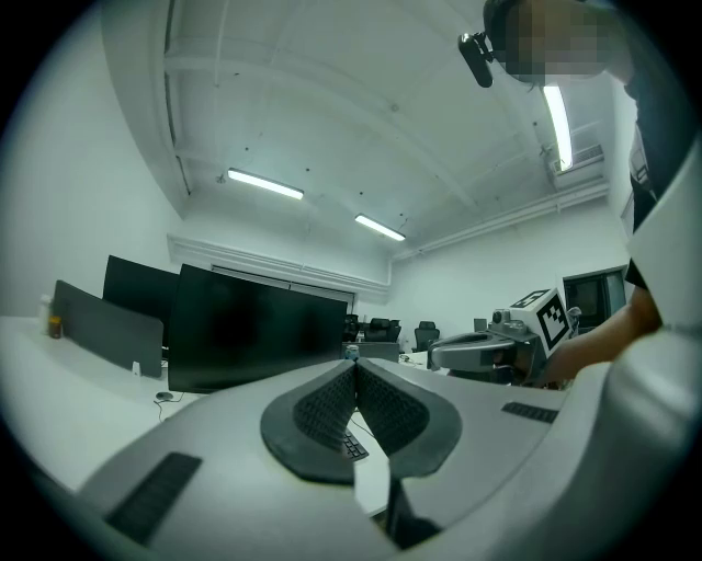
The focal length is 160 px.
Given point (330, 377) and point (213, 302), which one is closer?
point (330, 377)

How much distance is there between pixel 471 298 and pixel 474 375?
11.604ft

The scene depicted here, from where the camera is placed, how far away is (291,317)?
1.842 feet

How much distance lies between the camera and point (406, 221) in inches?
148.47

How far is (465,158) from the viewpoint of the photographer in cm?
195.0

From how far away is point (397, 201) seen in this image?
3.178m

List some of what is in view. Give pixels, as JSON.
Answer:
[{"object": "keyboard", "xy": [351, 444]}]

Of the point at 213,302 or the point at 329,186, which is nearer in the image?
the point at 213,302

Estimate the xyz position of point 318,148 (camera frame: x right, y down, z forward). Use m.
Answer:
(-0.545, -2.058, 2.179)

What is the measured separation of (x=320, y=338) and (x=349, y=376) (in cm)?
58.5

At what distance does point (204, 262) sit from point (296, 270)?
210.2cm

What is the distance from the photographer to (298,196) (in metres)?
2.432

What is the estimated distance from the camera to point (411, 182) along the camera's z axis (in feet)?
8.776

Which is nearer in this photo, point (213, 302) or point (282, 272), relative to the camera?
point (213, 302)

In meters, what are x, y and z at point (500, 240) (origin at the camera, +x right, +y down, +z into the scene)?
(2.910, -0.764, 2.594)

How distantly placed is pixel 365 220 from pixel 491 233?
262.7 centimetres

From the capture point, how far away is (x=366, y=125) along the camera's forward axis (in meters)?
1.783

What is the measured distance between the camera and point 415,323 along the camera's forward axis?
12.552ft
